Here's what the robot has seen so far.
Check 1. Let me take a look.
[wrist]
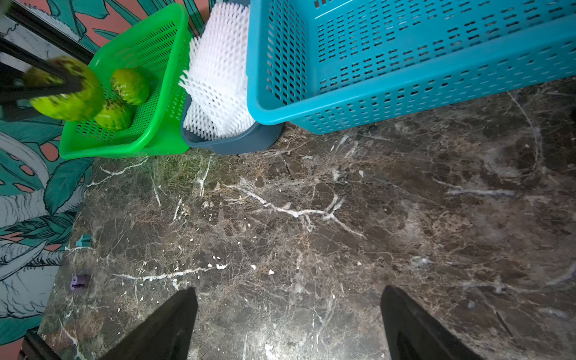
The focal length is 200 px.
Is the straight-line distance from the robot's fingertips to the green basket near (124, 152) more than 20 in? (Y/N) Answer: N
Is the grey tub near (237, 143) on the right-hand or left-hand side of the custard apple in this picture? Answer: Right
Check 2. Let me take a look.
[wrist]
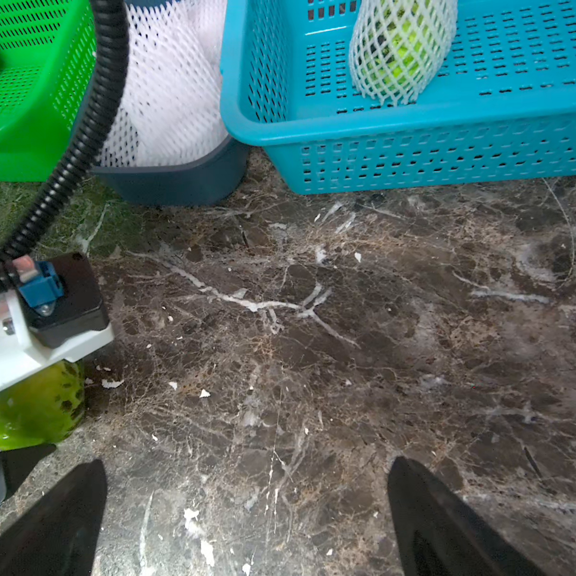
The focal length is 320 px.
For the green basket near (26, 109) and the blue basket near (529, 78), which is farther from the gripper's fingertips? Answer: The blue basket
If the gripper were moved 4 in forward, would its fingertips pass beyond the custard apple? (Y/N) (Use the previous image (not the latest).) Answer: N
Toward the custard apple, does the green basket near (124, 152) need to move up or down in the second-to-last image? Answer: Up
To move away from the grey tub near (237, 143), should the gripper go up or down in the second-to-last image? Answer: Down
